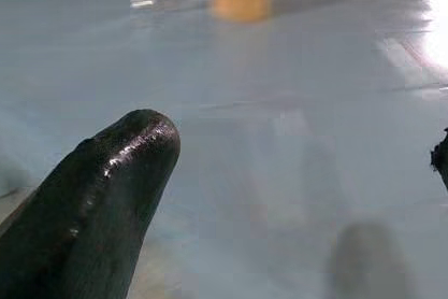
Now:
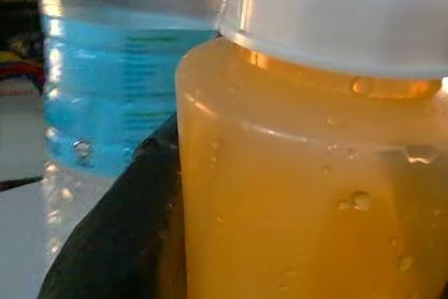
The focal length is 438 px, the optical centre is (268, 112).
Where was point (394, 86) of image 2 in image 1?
out of view
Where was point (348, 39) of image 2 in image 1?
out of view
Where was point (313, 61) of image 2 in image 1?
out of view
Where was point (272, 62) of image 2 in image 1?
out of view
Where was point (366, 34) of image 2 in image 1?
out of view
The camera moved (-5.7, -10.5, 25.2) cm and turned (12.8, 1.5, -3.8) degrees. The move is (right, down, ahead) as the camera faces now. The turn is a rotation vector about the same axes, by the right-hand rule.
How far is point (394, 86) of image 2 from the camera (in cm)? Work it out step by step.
Match in image 1: out of view, so can't triangulate
Depth by eye ≈ 6.0 cm
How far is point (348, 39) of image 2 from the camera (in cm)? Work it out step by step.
Match in image 1: out of view, so can't triangulate
Depth by eye ≈ 5.6 cm
